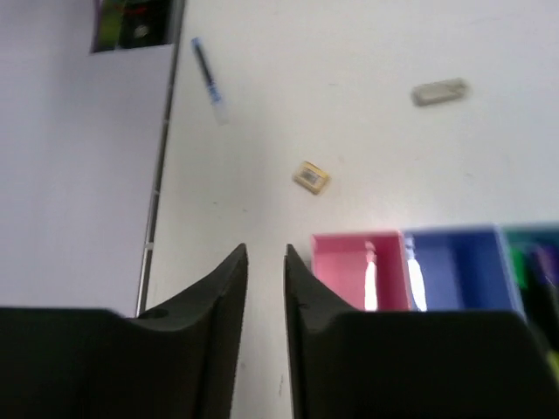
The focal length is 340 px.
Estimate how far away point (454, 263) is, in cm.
32.7
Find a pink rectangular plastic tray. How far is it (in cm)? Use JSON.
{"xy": [338, 253], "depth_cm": 34.4}
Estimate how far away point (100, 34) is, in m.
0.490
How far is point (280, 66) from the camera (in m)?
0.434
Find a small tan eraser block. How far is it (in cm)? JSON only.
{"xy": [309, 176], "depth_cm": 36.7}
